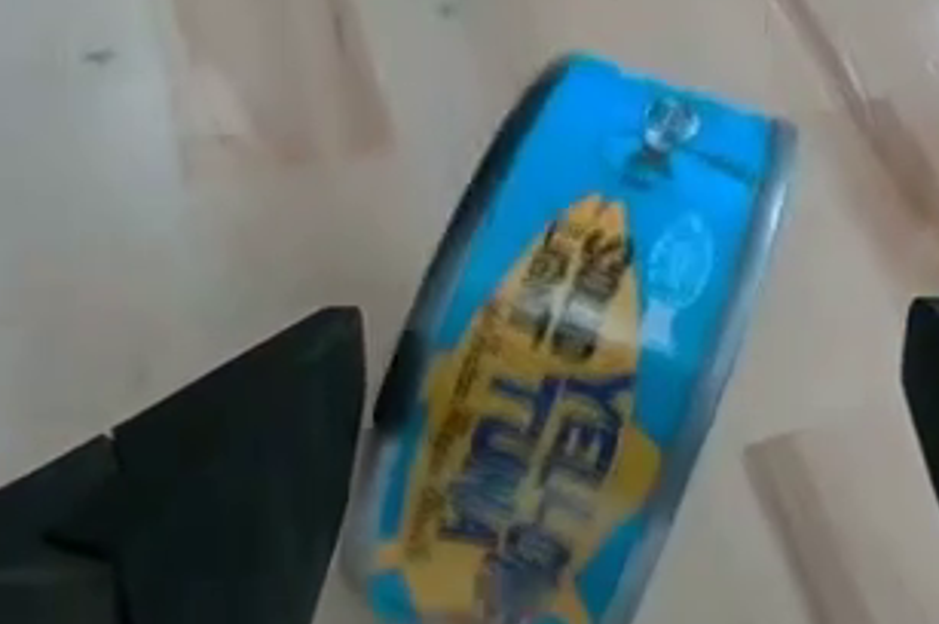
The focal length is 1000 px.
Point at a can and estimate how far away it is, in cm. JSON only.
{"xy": [570, 380], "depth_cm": 10.3}
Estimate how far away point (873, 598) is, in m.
0.17
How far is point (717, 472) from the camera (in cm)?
18.1
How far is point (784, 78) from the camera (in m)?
0.23
